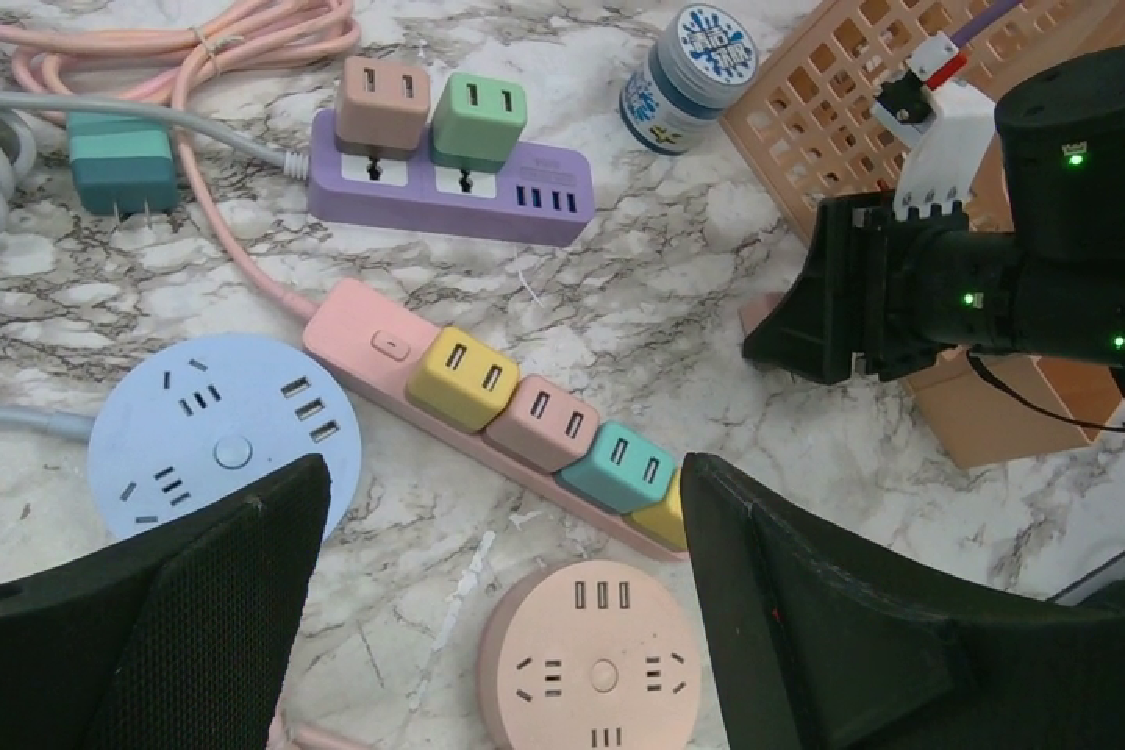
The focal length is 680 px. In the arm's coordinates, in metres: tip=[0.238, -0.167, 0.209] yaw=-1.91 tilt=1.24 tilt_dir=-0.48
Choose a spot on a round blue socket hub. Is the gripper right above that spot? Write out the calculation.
Round blue socket hub: pixel (230, 405)
Where the gripper would land: (365, 551)
Gap right in the image ≈ -0.066 m
Gap up in the image ≈ 0.056 m
Image right, in the arm's axes = (cos(yaw), sin(yaw)) = (cos(-1.91), sin(-1.91)) = (-0.333, -0.943)
Image up, in the arm's axes = (-sin(yaw), cos(yaw)) = (0.943, -0.333)
Move = gap right * image right + gap up * image up = -0.066 * (-0.333, -0.943) + 0.056 * (0.943, -0.333) = (0.075, 0.044) m
New position = tip + move = (0.238, -0.167) + (0.075, 0.044) = (0.313, -0.123) m
Length of the move = sqrt(0.075^2 + 0.044^2) = 0.087 m
Lined up (within 0.02 m)? 0.087 >= 0.02, so no
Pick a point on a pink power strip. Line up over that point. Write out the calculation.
Pink power strip: pixel (367, 336)
Where the gripper would land: (365, 551)
Gap right in the image ≈ -0.011 m
Gap up in the image ≈ 0.097 m
Image right, in the arm's axes = (cos(yaw), sin(yaw)) = (cos(-1.91), sin(-1.91)) = (-0.333, -0.943)
Image up, in the arm's axes = (-sin(yaw), cos(yaw)) = (0.943, -0.333)
Move = gap right * image right + gap up * image up = -0.011 * (-0.333, -0.943) + 0.097 * (0.943, -0.333) = (0.095, -0.022) m
New position = tip + move = (0.238, -0.167) + (0.095, -0.022) = (0.333, -0.189) m
Length of the move = sqrt(0.095^2 + (-0.022)^2) = 0.098 m
Lined up to begin with (within 0.02 m)? 0.098 >= 0.02, so no
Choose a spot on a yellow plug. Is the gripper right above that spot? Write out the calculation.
Yellow plug: pixel (464, 378)
Where the gripper would land: (365, 551)
Gap right in the image ≈ 0.025 m
Gap up in the image ≈ 0.065 m
Image right, in the arm's axes = (cos(yaw), sin(yaw)) = (cos(-1.91), sin(-1.91)) = (-0.333, -0.943)
Image up, in the arm's axes = (-sin(yaw), cos(yaw)) = (0.943, -0.333)
Move = gap right * image right + gap up * image up = 0.025 * (-0.333, -0.943) + 0.065 * (0.943, -0.333) = (0.053, -0.045) m
New position = tip + move = (0.238, -0.167) + (0.053, -0.045) = (0.291, -0.212) m
Length of the move = sqrt(0.053^2 + (-0.045)^2) = 0.070 m
Lined up (within 0.02 m)? 0.070 >= 0.02, so no
